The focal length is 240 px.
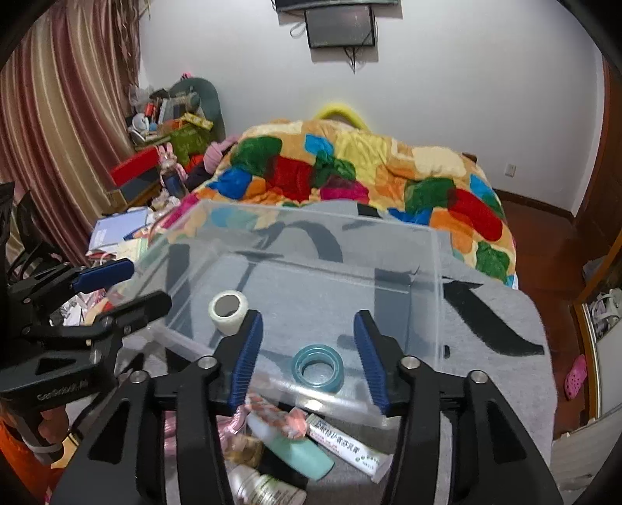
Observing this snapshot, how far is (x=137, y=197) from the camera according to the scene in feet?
3.138

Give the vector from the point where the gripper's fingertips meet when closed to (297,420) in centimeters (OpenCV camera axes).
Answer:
(-0.7, 7.0, 0.2)

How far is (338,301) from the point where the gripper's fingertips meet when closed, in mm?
107

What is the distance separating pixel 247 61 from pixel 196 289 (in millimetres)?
1685

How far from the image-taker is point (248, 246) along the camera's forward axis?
11.15 inches

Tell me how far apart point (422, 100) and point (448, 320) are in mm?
1516

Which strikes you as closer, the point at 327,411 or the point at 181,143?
the point at 327,411

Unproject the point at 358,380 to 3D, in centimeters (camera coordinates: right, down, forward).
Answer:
(4.2, 9.8, 17.1)

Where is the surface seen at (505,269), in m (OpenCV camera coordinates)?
(0.428, 0.026, 0.382)

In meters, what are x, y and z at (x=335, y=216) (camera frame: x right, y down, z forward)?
(0.027, -0.037, 0.214)

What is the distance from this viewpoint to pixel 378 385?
0.073 m

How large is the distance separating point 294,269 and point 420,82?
4.939 ft

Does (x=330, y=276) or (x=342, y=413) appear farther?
(x=330, y=276)

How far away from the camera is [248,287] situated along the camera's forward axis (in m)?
0.254

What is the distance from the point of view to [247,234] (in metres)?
0.269

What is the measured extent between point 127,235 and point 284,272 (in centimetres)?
73.8

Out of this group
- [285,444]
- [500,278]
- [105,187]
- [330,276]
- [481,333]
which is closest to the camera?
[285,444]

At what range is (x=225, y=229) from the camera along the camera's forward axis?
0.906ft

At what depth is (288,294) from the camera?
244mm

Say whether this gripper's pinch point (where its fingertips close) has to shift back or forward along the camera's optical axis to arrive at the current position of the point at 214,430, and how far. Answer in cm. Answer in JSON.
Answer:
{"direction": "back", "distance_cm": 7.9}

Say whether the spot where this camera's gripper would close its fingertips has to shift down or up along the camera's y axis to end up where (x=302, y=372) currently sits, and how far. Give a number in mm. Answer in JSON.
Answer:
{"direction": "down", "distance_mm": 52}

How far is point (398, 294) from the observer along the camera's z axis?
229 millimetres

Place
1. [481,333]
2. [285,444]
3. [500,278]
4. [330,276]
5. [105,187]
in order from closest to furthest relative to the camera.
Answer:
1. [285,444]
2. [481,333]
3. [330,276]
4. [500,278]
5. [105,187]

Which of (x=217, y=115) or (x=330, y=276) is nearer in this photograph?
(x=330, y=276)

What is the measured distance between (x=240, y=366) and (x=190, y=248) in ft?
0.687

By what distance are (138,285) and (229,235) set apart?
0.128 meters

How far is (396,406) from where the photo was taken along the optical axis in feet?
0.202
